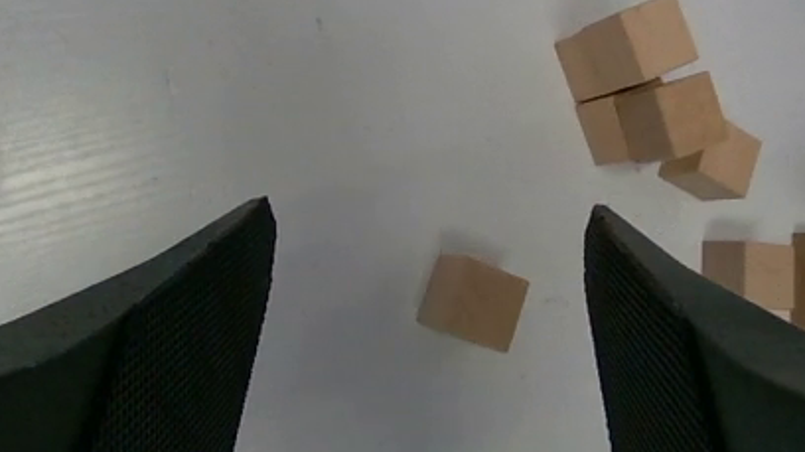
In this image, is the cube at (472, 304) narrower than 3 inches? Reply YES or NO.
YES
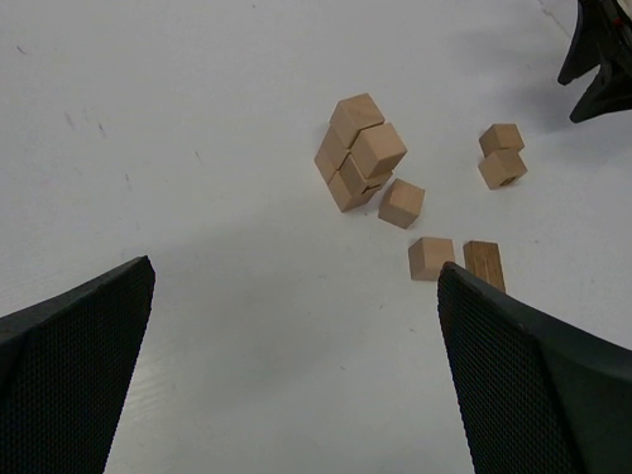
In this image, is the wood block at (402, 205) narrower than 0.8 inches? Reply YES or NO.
NO
